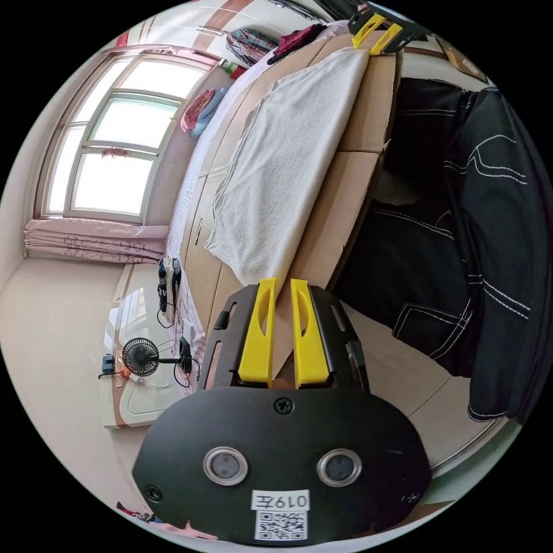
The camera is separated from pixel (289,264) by 0.24 m.
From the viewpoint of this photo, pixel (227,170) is 0.46 m away.
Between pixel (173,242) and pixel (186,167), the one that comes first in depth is pixel (173,242).
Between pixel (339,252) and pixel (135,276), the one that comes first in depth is pixel (339,252).
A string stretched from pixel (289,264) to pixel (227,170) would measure 0.46 m.
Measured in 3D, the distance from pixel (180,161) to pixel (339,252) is 2.96 m.
